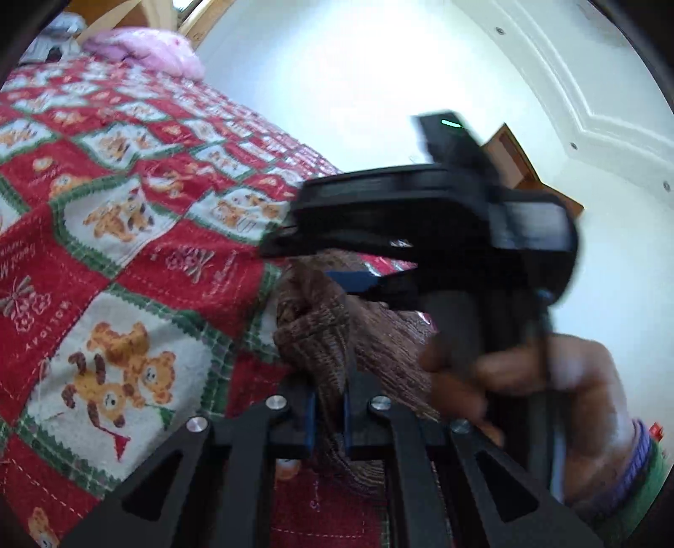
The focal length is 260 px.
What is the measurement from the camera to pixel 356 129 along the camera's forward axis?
1.892 m

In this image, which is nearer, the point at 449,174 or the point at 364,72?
the point at 449,174

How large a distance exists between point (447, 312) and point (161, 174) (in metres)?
0.271

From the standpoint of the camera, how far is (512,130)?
1.793 metres

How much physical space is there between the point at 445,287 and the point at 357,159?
7.371ft

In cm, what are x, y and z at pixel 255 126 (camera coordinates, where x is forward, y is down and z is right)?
(67.0, -50.3, -23.0)

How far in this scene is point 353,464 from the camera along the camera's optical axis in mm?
110

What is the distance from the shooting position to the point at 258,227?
240 mm

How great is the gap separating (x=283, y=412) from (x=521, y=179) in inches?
141.45

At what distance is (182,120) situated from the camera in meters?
0.338

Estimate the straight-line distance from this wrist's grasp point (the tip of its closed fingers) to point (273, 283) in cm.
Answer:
8.0

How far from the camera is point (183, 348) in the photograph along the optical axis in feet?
0.344

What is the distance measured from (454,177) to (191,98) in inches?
31.19

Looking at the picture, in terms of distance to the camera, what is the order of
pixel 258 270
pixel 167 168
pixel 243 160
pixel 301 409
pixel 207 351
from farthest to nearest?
pixel 243 160, pixel 167 168, pixel 258 270, pixel 207 351, pixel 301 409

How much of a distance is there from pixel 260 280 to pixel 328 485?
0.139 meters

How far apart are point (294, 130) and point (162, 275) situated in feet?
7.127

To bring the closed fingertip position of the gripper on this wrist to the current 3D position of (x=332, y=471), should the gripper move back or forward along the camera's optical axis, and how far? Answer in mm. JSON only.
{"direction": "back", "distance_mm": 28}

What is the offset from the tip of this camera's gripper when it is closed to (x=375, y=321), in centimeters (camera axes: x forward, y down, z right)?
(10.6, -0.3, 4.3)

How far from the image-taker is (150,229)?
145 mm

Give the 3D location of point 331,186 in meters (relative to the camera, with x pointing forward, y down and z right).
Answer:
(0.107, -0.044, 0.001)

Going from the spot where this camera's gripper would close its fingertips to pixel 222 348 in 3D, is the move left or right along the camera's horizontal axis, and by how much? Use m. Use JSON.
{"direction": "left", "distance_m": 0.054}

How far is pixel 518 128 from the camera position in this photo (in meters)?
1.766

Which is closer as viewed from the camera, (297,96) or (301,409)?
(301,409)

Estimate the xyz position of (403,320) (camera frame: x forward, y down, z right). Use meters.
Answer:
(0.280, 0.036, 0.082)

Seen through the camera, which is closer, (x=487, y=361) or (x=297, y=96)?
(x=487, y=361)

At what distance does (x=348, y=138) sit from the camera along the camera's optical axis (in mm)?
1935

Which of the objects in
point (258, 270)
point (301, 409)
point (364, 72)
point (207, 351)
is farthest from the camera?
point (364, 72)
